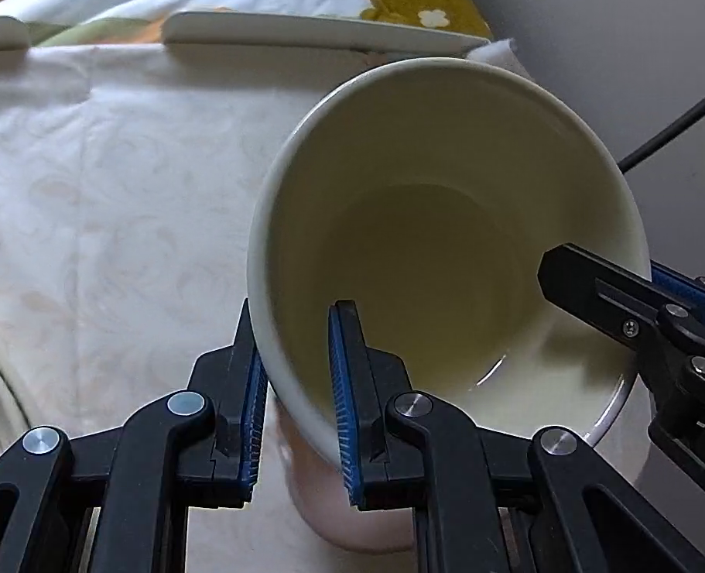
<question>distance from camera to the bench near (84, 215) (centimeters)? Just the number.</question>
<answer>23.9</answer>
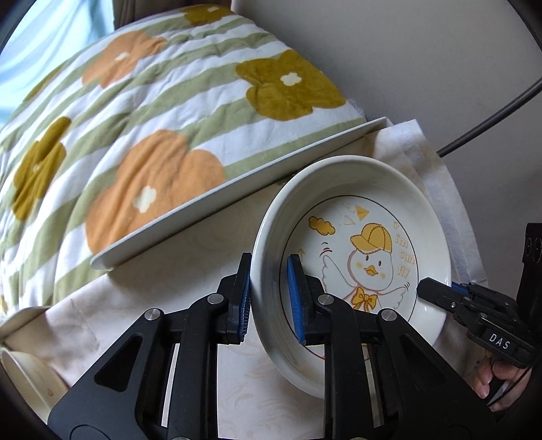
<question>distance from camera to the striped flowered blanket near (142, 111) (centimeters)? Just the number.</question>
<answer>35.2</answer>
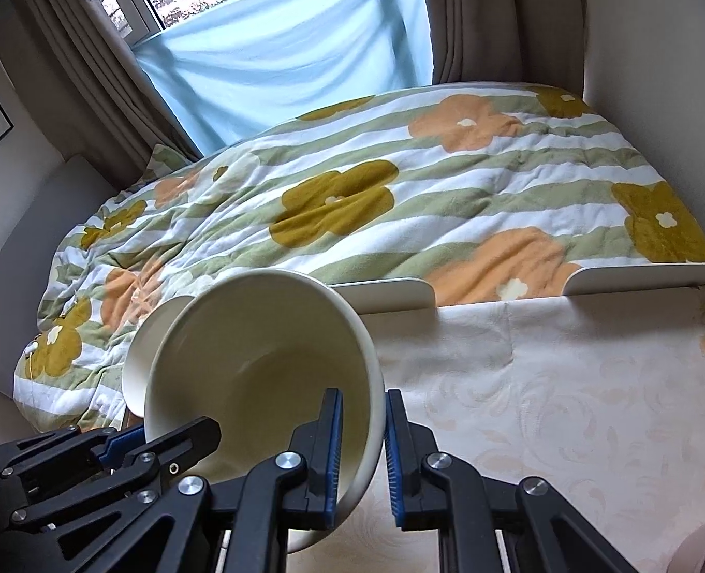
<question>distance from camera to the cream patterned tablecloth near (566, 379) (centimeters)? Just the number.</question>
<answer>17.2</answer>
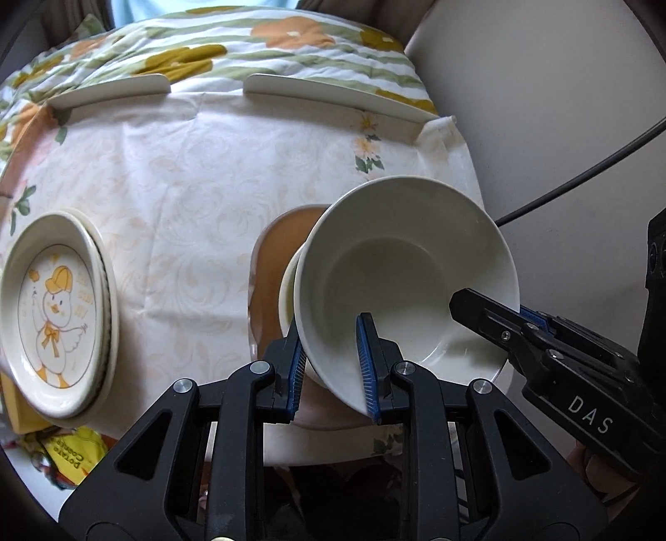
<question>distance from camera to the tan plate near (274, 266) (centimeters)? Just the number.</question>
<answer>14.6</answer>
